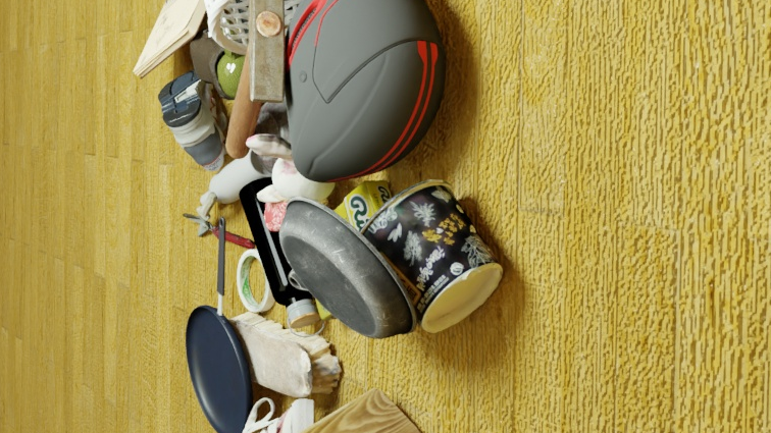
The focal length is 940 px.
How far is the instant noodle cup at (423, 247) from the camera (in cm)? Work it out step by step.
Edge pixels: (393, 196), (469, 315)
Real size parallel to the image plane ≈ 15.0 cm
Apparent size = √((469 − 393)² + (315 − 196)²) = 141 px
Depth = focal length × real size ÷ apparent size = 940 × 15.0 ÷ 141 = 100.0 cm
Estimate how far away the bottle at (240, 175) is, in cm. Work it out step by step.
Edge pixels: (218, 202), (273, 159)
Real size parallel to the image plane ≈ 10.5 cm
Apparent size = √((273 − 218)² + (202 − 159)²) = 70 px
Depth = focal length × real size ÷ apparent size = 940 × 10.5 ÷ 70 = 141.0 cm
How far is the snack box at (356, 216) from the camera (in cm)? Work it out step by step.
Edge pixels: (385, 180), (319, 316)
Real size parallel to the image plane ≈ 19.0 cm
Apparent size = √((385 − 319)² + (316 − 180)²) = 151 px
Depth = focal length × real size ÷ apparent size = 940 × 19.0 ÷ 151 = 118.3 cm
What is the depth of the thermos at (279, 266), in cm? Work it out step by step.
Edge pixels: (250, 183), (304, 327)
Real size parallel to the image plane ≈ 21.2 cm
Apparent size = √((304 − 250)² + (327 − 183)²) = 154 px
Depth = focal length × real size ÷ apparent size = 940 × 21.2 ÷ 154 = 129.4 cm
